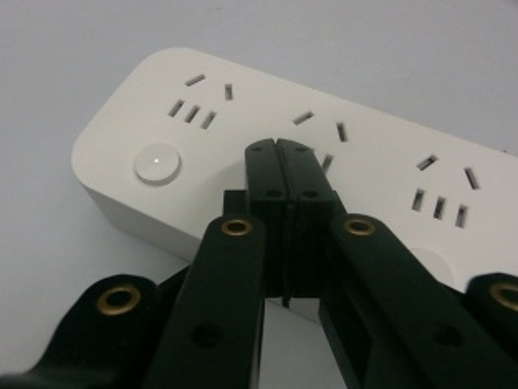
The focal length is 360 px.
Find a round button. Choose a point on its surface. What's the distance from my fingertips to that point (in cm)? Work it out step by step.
Where the fingertips would meet: at (282, 196), depth ≈ 11.2 cm
Round button: at (158, 164), depth ≈ 11.6 cm
Ahead = object depth - fingertip depth = 11.6 - 11.2 = 0.4 cm
Right of the fingertips ≈ -3.9 cm
Down from the fingertips ≈ -1.0 cm
Total distance = sqrt(ahead^2 + right^2 + down^2) = sqrt(0.4^2 + (-3.9)^2 + (-1.0)^2) = 4.0 cm
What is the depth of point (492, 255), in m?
0.099
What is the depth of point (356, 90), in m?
0.171
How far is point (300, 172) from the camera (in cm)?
9.3
